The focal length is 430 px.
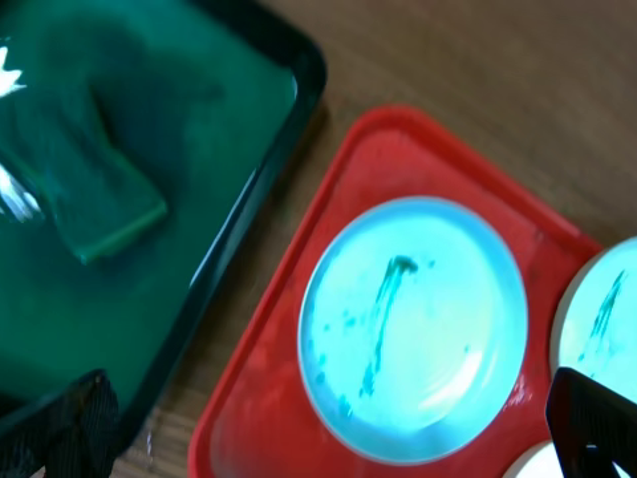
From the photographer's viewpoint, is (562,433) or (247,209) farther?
(247,209)

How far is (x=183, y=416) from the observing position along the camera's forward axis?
269 millimetres

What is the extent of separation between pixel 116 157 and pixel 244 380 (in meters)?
0.159

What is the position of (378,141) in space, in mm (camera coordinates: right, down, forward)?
(44, -71, 313)

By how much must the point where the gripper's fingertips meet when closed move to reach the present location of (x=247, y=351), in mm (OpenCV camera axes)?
(-48, 38, 183)

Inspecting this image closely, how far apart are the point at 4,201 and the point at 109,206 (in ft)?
0.173

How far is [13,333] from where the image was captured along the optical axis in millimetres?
240

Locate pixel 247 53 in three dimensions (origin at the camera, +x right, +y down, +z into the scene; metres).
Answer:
(-0.047, -0.122, 0.285)

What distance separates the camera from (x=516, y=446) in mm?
347

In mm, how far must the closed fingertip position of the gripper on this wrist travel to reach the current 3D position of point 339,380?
213

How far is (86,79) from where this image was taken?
0.838 feet

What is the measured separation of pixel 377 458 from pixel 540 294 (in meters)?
0.192

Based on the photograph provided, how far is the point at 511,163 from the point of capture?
14.00 inches

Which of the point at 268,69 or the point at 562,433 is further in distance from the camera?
the point at 268,69

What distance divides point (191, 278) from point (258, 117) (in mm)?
113

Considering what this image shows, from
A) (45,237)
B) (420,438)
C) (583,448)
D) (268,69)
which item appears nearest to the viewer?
(583,448)

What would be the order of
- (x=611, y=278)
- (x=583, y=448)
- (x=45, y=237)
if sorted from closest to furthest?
(x=583, y=448)
(x=45, y=237)
(x=611, y=278)

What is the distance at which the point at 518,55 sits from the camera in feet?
1.188

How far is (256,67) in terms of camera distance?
28.7 cm

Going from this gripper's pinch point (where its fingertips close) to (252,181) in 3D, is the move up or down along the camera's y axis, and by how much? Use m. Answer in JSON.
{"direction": "up", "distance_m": 0.072}

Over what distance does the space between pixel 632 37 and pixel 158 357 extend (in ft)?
1.665

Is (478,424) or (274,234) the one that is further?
(478,424)

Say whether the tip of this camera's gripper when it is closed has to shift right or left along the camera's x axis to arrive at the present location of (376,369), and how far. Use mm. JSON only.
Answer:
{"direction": "right", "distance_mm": 39}

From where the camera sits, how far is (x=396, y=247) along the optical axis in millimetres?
312

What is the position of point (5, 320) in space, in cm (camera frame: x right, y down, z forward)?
(-17.0, 4.5, 23.9)

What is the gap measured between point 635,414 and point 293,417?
0.248 m

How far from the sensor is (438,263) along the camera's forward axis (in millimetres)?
323
